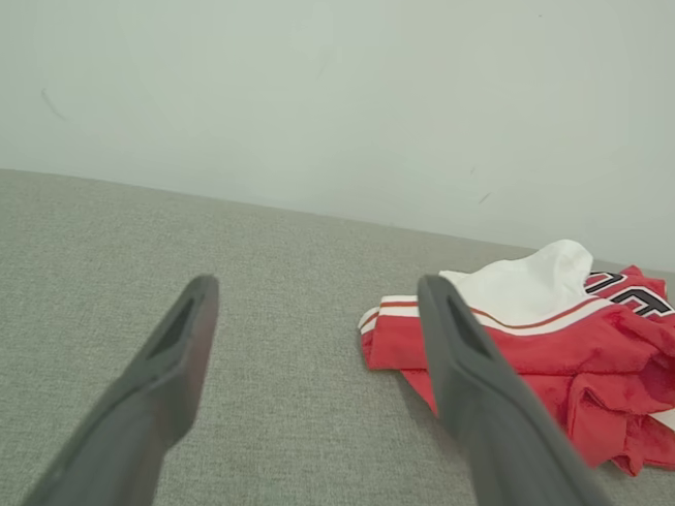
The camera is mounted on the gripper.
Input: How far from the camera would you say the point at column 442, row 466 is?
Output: about 261 millimetres
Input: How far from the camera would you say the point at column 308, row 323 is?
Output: about 327 millimetres
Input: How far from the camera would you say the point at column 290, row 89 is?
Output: about 595 millimetres
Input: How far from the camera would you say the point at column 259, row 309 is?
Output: about 328 millimetres
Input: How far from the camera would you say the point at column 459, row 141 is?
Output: about 657 millimetres
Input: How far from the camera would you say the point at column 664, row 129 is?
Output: about 688 millimetres
